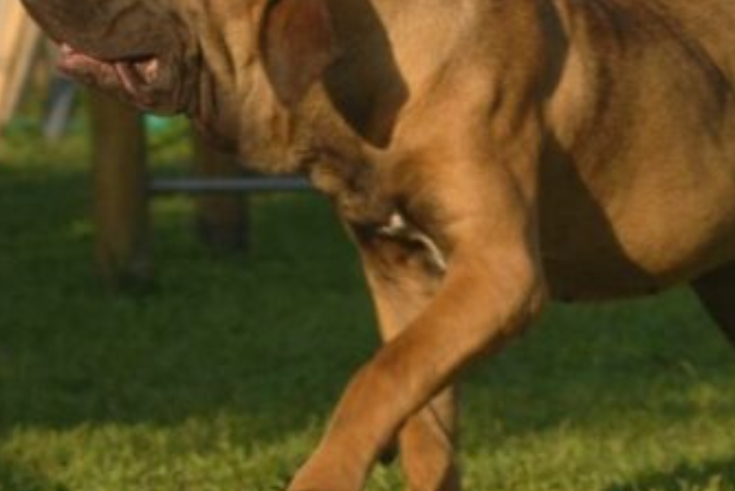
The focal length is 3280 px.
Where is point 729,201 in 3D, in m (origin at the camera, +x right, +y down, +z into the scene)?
(0.67, -0.08, 6.07)

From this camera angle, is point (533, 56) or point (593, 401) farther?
point (593, 401)

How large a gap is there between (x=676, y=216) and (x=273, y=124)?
0.89m

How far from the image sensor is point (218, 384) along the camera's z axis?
9.00 m

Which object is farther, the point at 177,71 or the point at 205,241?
the point at 205,241

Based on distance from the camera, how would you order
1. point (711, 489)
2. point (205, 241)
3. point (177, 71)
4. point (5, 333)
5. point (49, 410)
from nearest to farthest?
1. point (177, 71)
2. point (711, 489)
3. point (49, 410)
4. point (5, 333)
5. point (205, 241)

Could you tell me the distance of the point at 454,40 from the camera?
219 inches

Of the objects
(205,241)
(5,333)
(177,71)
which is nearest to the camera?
(177,71)

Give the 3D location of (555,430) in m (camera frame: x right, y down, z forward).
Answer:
(0.46, 0.45, 8.04)

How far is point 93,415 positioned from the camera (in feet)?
27.6

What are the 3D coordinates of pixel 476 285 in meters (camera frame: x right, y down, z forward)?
(0.18, 0.07, 5.41)

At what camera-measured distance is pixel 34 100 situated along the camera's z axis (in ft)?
56.4

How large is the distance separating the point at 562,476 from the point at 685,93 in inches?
51.8

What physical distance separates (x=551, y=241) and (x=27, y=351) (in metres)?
4.04

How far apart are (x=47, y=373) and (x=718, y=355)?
6.33 ft

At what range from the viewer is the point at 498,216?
547 cm

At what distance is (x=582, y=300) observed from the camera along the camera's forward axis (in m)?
6.20

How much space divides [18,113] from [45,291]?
6.08 meters

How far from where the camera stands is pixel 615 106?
5.89 m

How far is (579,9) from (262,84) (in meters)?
0.75

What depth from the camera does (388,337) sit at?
579cm

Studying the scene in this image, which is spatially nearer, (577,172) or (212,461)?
(577,172)

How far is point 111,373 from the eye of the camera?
9.27 metres
